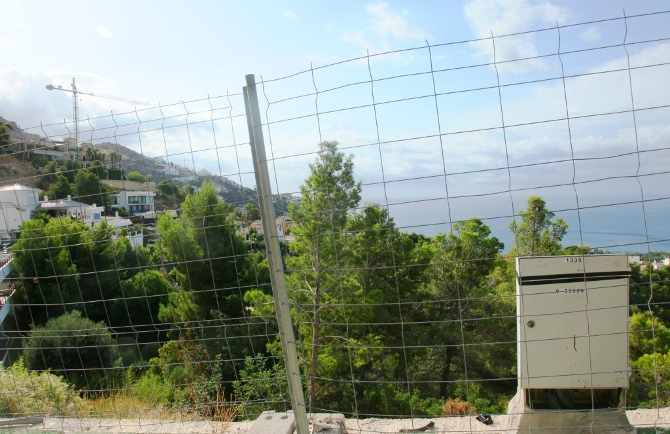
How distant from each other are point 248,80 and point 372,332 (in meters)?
11.1

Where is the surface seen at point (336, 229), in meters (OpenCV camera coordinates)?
(0.03, 0.22, 8.33)

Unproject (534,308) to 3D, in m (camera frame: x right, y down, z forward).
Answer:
(1.25, 0.57, 2.89)

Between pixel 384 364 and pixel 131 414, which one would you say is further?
pixel 384 364

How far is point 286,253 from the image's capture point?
2719 millimetres

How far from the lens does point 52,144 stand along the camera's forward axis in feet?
10.8

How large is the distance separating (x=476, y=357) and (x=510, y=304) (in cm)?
280

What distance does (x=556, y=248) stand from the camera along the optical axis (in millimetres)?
6645

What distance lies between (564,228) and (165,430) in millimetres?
8547

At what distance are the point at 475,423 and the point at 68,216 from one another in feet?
25.8

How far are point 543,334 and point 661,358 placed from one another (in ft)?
28.3

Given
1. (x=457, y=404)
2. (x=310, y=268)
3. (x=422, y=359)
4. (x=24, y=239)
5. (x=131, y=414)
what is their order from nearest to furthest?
(x=24, y=239) → (x=131, y=414) → (x=457, y=404) → (x=310, y=268) → (x=422, y=359)

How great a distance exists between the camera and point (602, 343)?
294 centimetres

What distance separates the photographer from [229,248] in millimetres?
8031

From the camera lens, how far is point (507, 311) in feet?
39.8

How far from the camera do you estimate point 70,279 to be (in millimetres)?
12000

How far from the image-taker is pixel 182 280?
9547 millimetres

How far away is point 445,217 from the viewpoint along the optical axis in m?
2.21

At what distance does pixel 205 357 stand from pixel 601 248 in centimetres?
1146

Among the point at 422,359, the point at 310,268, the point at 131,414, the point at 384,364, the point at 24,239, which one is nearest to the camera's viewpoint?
the point at 24,239

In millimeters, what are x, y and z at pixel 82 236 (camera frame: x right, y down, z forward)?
(-3612, 281, 6605)

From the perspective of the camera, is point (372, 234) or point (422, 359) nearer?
point (372, 234)

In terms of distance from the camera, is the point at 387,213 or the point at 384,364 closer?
the point at 387,213
